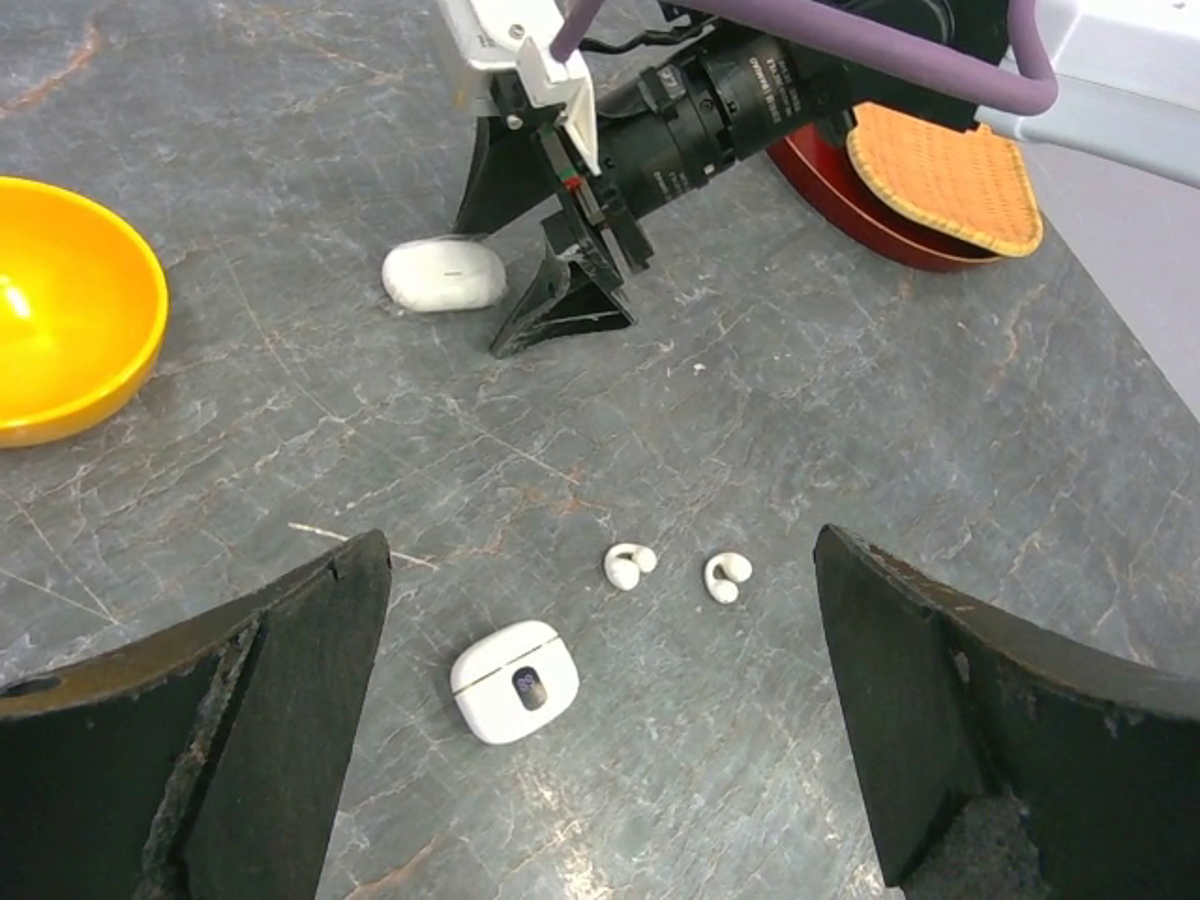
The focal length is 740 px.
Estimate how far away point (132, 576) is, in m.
0.298
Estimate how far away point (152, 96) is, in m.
0.397
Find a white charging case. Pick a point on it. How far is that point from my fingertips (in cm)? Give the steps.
Where the fingertips would meet: pixel (602, 544), depth ≈ 14.9 cm
White charging case: pixel (514, 679), depth ≈ 31.5 cm
Forward = object depth - fingertip depth = 31.5 - 14.9 = 16.6 cm
Right of the fingertips ≈ -4.0 cm
Down from the fingertips ≈ 7.9 cm
Straight-line distance = sqrt(forward^2 + right^2 + down^2) = sqrt(16.6^2 + (-4.0)^2 + 7.9^2) = 18.8 cm
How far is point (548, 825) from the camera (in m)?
0.318
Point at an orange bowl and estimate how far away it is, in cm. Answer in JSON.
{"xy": [81, 276], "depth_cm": 30.8}
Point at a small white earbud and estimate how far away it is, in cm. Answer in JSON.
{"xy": [627, 561], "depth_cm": 37.3}
